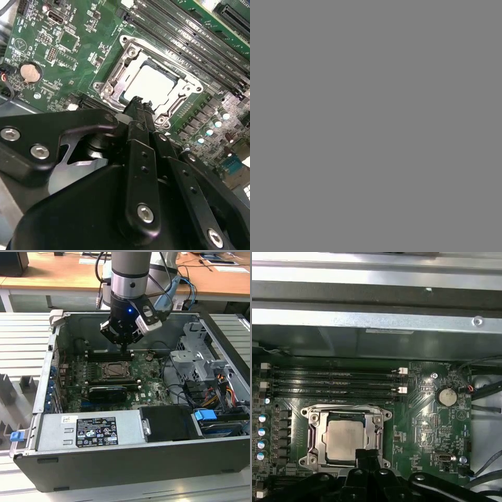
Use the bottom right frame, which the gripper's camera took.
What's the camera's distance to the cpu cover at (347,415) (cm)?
23.1

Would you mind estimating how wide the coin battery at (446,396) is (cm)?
2.3

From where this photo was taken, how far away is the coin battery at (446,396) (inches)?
9.0

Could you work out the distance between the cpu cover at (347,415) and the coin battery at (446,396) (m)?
0.113

